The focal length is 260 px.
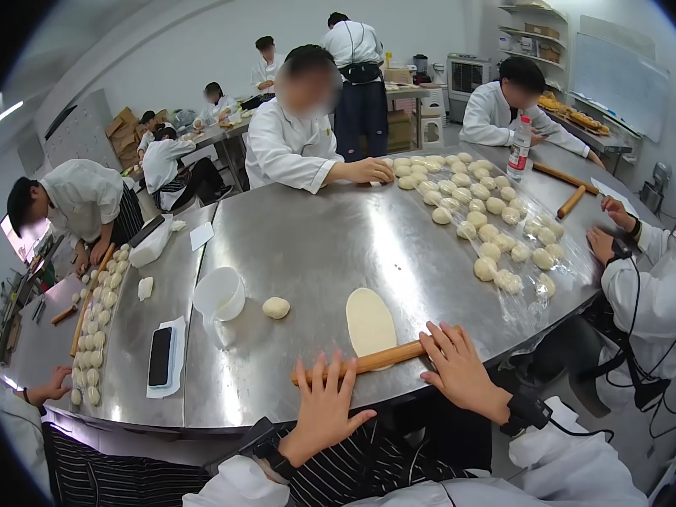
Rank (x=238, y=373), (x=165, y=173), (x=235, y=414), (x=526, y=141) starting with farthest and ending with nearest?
(x=165, y=173) → (x=526, y=141) → (x=238, y=373) → (x=235, y=414)

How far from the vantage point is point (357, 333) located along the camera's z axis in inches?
17.56

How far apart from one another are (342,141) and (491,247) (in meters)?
1.598

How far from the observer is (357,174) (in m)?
0.747

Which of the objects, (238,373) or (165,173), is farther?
(165,173)

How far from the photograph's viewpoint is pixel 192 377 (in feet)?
1.394

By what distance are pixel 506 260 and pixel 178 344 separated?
0.741 meters

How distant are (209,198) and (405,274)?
2073 millimetres

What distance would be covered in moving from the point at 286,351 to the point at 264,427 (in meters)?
0.168

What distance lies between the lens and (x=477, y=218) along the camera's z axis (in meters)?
0.568

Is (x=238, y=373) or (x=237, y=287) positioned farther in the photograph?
(x=237, y=287)

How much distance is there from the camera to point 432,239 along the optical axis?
57.5cm

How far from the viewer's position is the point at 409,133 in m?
2.135

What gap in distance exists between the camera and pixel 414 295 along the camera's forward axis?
47.5 cm

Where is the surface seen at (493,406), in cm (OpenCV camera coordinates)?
(21.5, 21.6, 26.8)

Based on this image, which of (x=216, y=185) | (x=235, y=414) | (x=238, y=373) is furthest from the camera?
(x=216, y=185)

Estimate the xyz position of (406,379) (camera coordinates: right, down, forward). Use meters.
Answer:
(0.108, 0.204, 0.373)

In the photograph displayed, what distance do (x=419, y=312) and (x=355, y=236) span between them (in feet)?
0.829

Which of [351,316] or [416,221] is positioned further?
[416,221]

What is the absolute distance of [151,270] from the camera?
0.693 meters

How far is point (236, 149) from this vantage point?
253.5 cm

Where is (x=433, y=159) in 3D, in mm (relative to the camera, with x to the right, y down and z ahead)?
(328, -330, 818)

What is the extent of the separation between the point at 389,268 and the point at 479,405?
0.327 meters
